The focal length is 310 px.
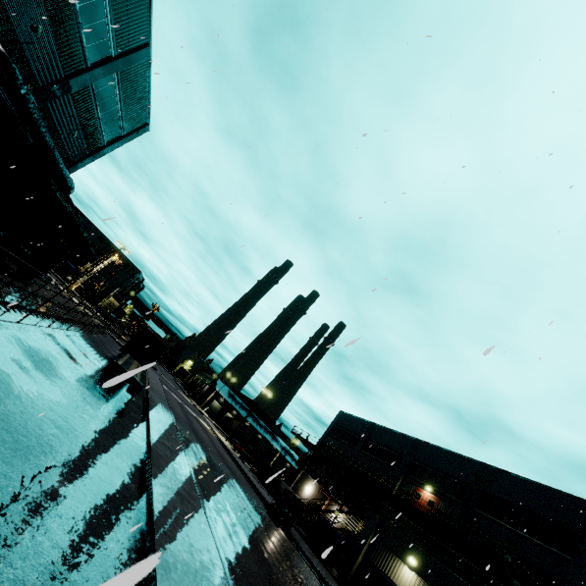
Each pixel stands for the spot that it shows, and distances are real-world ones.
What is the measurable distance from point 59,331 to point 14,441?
45.2ft

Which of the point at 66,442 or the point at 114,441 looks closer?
the point at 66,442

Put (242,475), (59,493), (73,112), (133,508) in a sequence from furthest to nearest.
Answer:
(242,475)
(73,112)
(133,508)
(59,493)

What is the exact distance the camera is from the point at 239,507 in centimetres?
1798

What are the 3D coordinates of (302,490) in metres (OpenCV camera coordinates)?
(1.38, 26.83, 43.00)

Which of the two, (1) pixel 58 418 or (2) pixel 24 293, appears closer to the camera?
(1) pixel 58 418

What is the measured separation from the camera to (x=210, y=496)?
15.1 metres

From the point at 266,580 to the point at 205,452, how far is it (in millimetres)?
15388

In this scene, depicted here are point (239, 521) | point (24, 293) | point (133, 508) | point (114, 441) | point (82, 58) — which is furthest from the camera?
point (24, 293)

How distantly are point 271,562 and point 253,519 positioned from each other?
509 cm

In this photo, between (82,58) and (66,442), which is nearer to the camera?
(66,442)

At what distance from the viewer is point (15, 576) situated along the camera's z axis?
4273 millimetres

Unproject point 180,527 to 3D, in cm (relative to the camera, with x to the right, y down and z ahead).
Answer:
(-297, 620, 841)

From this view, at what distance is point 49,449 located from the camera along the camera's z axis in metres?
7.63

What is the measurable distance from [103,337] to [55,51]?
28.5 meters

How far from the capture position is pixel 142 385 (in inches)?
606

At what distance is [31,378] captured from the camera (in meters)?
10.1

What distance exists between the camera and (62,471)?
725 centimetres

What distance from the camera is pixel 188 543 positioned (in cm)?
804

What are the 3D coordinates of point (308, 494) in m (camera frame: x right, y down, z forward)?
(2.11, 26.52, 41.67)

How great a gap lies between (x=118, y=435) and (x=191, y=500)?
3953 mm

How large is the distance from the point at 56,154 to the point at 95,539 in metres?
21.5

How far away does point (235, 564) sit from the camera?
1023 centimetres
